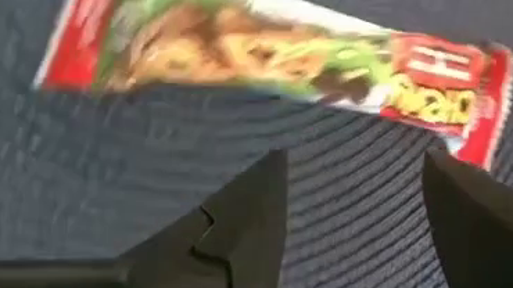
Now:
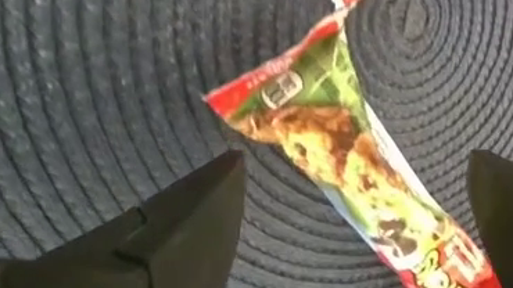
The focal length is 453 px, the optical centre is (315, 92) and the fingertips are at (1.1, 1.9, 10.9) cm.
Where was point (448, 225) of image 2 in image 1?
[397, 40]
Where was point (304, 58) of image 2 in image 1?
out of view
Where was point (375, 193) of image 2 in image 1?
[279, 58]
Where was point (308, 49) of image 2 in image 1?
out of view
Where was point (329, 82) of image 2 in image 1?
out of view
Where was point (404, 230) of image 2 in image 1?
[343, 74]
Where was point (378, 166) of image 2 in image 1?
[263, 32]
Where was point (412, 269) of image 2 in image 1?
[387, 103]
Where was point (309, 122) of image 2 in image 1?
[165, 34]
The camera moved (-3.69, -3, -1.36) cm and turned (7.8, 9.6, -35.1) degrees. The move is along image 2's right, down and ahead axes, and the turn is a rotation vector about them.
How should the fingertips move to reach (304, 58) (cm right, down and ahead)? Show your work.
Match in image 1: out of view, so can't triangulate
Estimated depth: about 11.9 cm
Right of the camera = (x - centre x) * depth / focal length = (304 - 315) * 11.9 / 453 = -0.3 cm
Down from the camera = (y - centre y) * depth / focal length = (58 - 92) * 11.9 / 453 = -0.9 cm
From the fingertips = (right, down, depth) - fingertips = (-0.3, -0.9, 11.9) - (1.1, 1.9, 10.9) = (-1.4, -2.8, 1.0) cm
Would closing now pinch that exact spot? no
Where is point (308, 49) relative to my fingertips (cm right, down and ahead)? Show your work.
Match in image 1: out of view, so can't triangulate
Estimated depth: about 12.0 cm
Right of the camera = (x - centre x) * depth / focal length = (308 - 315) * 12.0 / 453 = -0.2 cm
Down from the camera = (y - centre y) * depth / focal length = (49 - 92) * 12.0 / 453 = -1.1 cm
From the fingertips = (right, down, depth) - fingertips = (-0.2, -1.1, 12.0) - (1.1, 1.9, 10.9) = (-1.3, -3.0, 1.1) cm
Would closing now pinch that exact spot? no
